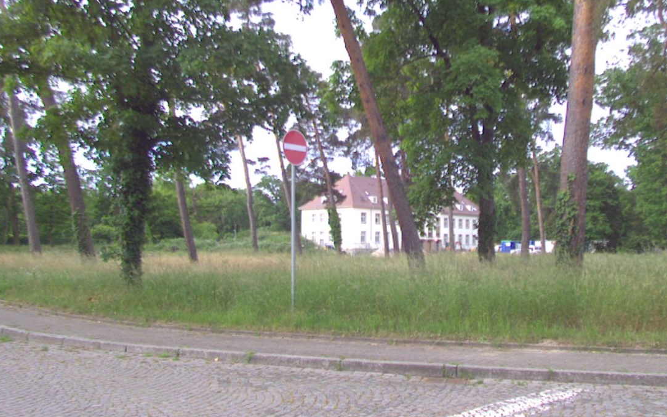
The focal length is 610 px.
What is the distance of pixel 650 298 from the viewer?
906 centimetres

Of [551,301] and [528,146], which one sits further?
[528,146]

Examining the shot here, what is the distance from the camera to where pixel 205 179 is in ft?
53.6

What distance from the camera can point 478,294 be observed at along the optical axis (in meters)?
9.41

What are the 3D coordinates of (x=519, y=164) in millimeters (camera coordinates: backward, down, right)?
(-24564, -1749, 7556)

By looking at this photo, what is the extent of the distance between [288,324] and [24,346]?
13.6ft

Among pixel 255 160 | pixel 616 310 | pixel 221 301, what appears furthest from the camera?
pixel 255 160

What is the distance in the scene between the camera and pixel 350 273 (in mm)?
10832

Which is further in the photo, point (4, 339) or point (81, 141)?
point (81, 141)

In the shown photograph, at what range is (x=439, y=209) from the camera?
2166 centimetres

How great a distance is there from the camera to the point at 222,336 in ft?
32.4

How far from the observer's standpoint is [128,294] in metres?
12.9

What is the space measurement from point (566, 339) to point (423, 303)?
7.35 feet

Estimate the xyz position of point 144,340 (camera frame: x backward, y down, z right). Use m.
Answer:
(-9.86, 2.03, -2.96)

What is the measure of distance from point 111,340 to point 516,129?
17.9 meters

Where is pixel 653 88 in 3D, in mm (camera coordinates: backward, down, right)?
(-13536, -2653, 7257)

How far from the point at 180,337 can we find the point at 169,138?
5362 mm

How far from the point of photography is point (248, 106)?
574 inches

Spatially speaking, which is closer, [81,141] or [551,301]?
[551,301]

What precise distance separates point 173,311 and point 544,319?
646cm

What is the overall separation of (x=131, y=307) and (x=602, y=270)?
29.6 feet

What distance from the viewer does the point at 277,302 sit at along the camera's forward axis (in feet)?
35.9

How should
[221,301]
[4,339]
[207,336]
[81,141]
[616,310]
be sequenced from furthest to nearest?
[81,141] → [221,301] → [4,339] → [207,336] → [616,310]
